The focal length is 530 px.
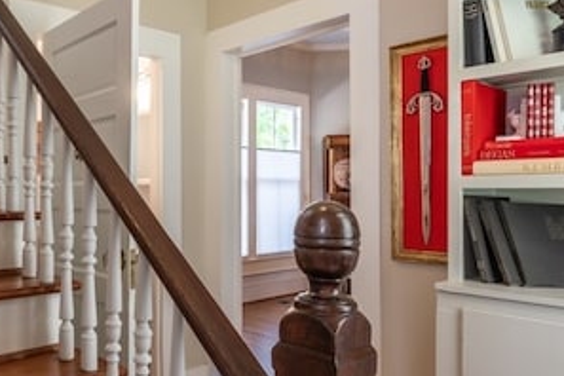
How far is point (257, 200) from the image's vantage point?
5.99 m

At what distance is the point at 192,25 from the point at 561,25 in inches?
75.7

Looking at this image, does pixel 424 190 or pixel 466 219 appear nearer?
pixel 466 219

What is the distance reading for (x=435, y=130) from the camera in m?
2.36

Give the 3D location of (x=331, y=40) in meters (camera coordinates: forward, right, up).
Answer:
(5.91, 0.45, 1.54)

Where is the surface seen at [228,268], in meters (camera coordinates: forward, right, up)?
(3.15, -0.33, -0.48)

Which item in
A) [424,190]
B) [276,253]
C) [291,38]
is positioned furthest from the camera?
[276,253]

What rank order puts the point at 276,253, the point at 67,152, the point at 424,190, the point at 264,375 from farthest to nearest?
the point at 276,253, the point at 424,190, the point at 67,152, the point at 264,375

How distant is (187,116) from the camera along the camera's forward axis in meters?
3.12

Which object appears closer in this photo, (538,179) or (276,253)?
(538,179)

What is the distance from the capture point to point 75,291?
169 centimetres

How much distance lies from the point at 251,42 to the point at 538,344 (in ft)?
6.65

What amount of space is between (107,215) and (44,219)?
21.2 inches

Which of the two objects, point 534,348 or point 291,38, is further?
point 291,38

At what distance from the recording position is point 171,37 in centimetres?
303

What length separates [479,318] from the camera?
183 cm

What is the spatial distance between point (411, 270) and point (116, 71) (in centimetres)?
147

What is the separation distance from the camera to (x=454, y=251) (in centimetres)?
198

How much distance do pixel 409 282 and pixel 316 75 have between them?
4.51 metres

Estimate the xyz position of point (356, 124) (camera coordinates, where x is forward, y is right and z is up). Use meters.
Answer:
(2.60, 0.31, 0.29)

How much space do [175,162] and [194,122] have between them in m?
0.29

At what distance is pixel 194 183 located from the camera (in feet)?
10.4

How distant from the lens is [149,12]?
9.63 feet
